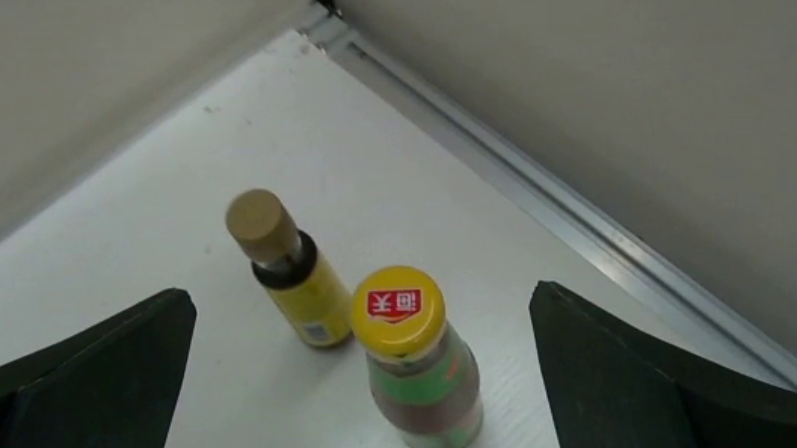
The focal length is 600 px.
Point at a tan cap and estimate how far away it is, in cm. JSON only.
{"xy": [261, 225], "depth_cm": 27.3}
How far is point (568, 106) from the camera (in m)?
0.416
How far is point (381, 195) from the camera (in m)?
0.452
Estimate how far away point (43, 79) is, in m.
0.463
